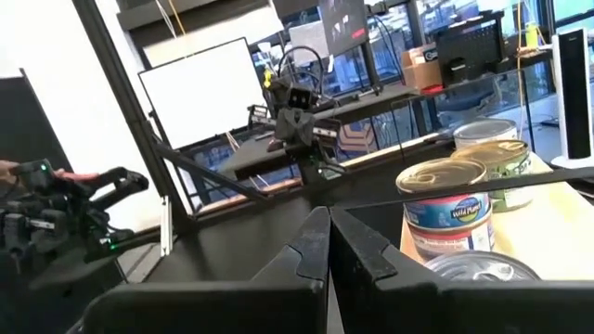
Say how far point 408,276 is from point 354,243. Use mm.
18

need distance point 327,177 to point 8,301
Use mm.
1754

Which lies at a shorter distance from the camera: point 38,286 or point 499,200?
point 499,200

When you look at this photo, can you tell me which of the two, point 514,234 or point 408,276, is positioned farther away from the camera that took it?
point 514,234

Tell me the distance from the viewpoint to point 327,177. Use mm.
797

